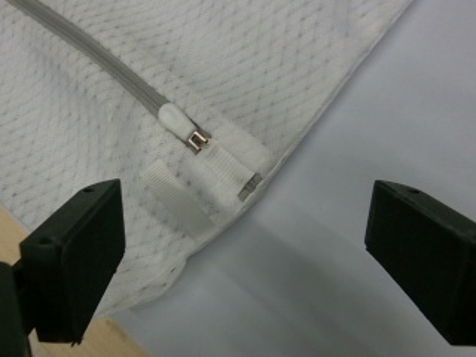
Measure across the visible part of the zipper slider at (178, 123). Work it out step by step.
True size ≈ 2.8 cm
Endpoints: (161, 107), (203, 147)
Apparent size = √((203 - 161)² + (147 - 107)²) = 58 px
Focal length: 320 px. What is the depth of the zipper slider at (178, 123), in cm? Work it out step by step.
Depth = focal length × true size / apparent size = 320 × 2.8 / 58 = 15.4 cm
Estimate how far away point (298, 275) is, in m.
0.139
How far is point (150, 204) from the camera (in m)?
0.148
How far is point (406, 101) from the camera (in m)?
0.139
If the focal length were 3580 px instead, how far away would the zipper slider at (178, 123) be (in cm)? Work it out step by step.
Depth = focal length × true size / apparent size = 3580 × 2.8 / 58 = 172.8 cm
